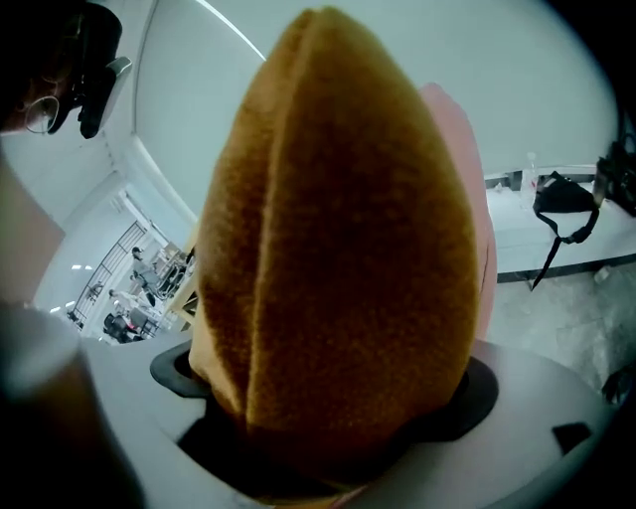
Compute the norm of the vector from point (x=224, y=130) to point (x=189, y=214). I need it in centimeters. Reply in plain English.
116 cm or so.
Does point (x=196, y=209) appear closer to the camera than point (x=224, y=130) in this picture? Reply YES or NO.
NO
Range to point (x=201, y=145)? I need it in centimeters. Reply in plain English.
Estimated at 77 cm.
How far away does point (x=189, y=214) sit from the point where this was shot? I need it in centimeters. Reply in plain English.
It's about 137 cm away.
Give an estimate of the distance between point (x=196, y=199) and point (x=201, y=145). I need it in centimeters. Reply in plain English.
Just about 62 cm.
Estimate the camera's range to point (x=196, y=199). I need it in centimeters. Reply in plain English.
It's about 120 cm away.
